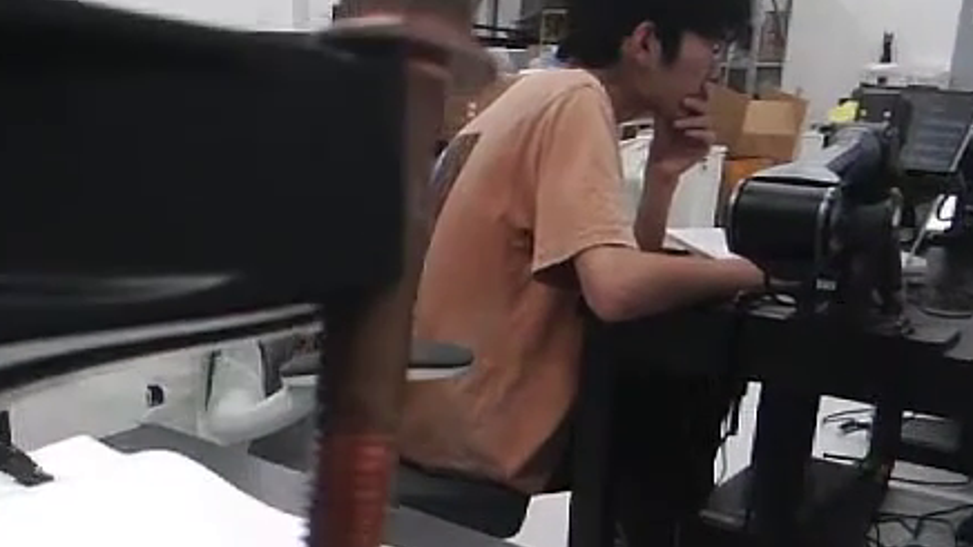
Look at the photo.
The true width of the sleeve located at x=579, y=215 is 12.2 cm.
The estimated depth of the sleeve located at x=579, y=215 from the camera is 142.6 cm.
